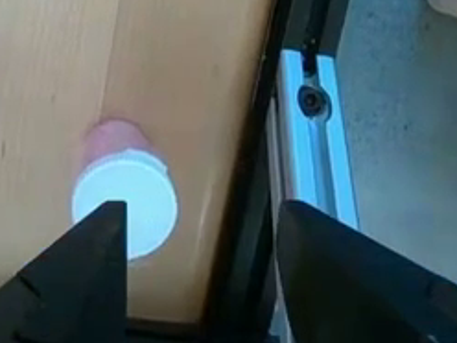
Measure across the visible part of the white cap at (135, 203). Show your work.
Actual span ≈ 2.7 cm
Edges: (85, 168), (173, 229)
Span in pixels = √((173 - 85)² + (229 - 168)²) = 107 px
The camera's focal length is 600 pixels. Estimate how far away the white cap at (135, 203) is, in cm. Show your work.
Depth = focal length × actual span / span in pixels = 600 × 2.7 / 107 = 15.1 cm
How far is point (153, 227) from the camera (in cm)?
15.1
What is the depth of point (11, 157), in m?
0.208
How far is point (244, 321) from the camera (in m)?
0.226
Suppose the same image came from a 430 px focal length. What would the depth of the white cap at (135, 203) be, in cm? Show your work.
Depth = focal length × actual span / span in pixels = 430 × 2.7 / 107 = 10.9 cm
